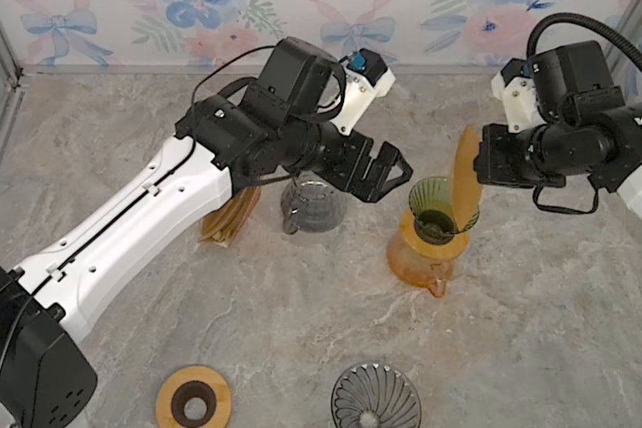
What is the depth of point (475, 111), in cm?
118.6
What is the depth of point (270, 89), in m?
0.589
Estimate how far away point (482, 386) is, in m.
0.861
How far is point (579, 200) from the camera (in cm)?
105.6
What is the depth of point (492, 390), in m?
0.858
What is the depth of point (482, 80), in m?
1.246
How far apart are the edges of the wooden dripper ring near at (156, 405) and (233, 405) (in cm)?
10.2
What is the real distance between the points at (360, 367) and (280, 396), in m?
0.130
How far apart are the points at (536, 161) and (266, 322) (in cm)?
46.4
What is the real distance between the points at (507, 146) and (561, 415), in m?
0.408
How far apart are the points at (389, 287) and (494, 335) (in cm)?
16.2
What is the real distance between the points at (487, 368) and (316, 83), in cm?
53.8
